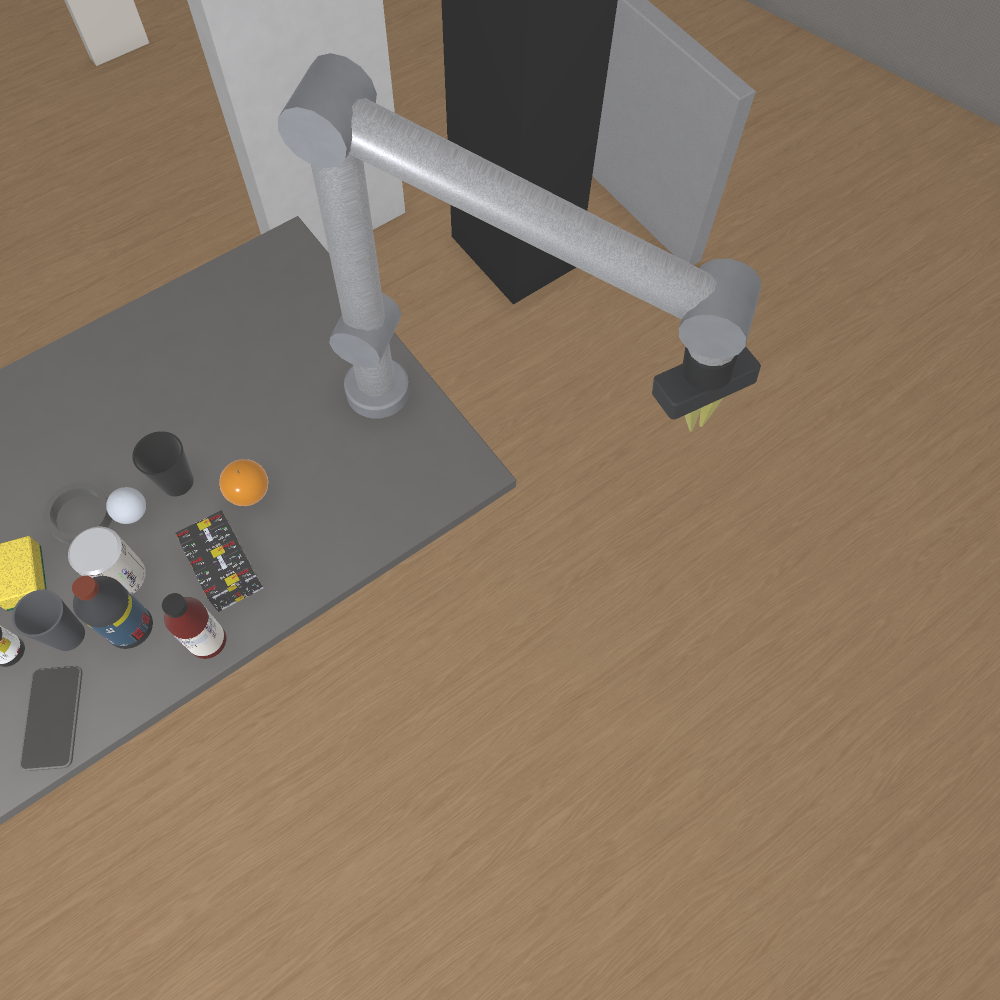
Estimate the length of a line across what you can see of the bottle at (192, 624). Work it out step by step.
Real size ~ 5.3 cm
Endpoints: (178, 639), (207, 610)
Size in the image = sqrt((207 - 178)**2 + (639 - 610)**2) = 41 px
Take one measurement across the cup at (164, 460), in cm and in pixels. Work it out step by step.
Real size ~ 10.1 cm
Endpoints: (142, 438), (190, 486)
Size in the image = sqrt((190 - 142)**2 + (486 - 438)**2) = 68 px
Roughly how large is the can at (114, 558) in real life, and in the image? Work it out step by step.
Real size ~ 11.2 cm
Endpoints: (72, 543), (145, 570)
Size in the image = sqrt((145 - 72)**2 + (570 - 543)**2) = 78 px
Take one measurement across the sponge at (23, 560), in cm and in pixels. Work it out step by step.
Real size ~ 9.2 cm
Endpoints: (23, 537), (23, 596)
Size in the image = 596 - 537 = 59 px
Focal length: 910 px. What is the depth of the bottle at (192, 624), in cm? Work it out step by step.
Distance from the camera = focal length * real size / size in the image = 910 * 5.3 / 41 = 117.6 cm
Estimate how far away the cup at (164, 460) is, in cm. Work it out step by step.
Distance from the camera = focal length * real size / size in the image = 910 * 10.1 / 68 = 135.2 cm
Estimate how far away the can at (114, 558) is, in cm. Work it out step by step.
Distance from the camera = focal length * real size / size in the image = 910 * 11.2 / 78 = 130.7 cm
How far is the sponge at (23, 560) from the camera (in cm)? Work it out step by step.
Distance from the camera = focal length * real size / size in the image = 910 * 9.2 / 59 = 141.9 cm
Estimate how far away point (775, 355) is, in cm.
261.8
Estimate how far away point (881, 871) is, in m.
2.027
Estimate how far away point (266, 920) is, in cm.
196.3
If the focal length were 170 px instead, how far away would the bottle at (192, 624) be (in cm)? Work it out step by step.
Distance from the camera = focal length * real size / size in the image = 170 * 5.3 / 41 = 22.0 cm
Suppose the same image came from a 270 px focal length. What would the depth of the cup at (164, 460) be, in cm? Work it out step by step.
Distance from the camera = focal length * real size / size in the image = 270 * 10.1 / 68 = 40.1 cm
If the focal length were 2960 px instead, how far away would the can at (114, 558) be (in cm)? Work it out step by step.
Distance from the camera = focal length * real size / size in the image = 2960 * 11.2 / 78 = 425.0 cm
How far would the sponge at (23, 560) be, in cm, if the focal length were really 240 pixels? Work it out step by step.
Distance from the camera = focal length * real size / size in the image = 240 * 9.2 / 59 = 37.4 cm
